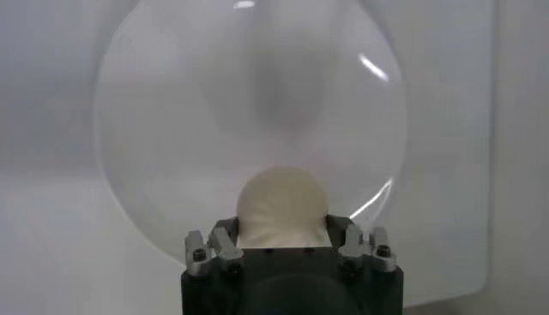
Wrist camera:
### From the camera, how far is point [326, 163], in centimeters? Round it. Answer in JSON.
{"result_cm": 32}

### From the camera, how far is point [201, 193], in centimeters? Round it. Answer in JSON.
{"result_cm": 30}

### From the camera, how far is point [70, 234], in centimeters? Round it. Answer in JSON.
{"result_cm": 28}

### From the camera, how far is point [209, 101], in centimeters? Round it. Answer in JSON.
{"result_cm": 29}

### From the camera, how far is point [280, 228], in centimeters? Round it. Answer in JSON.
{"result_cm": 23}

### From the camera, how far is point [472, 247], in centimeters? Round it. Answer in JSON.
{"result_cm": 38}

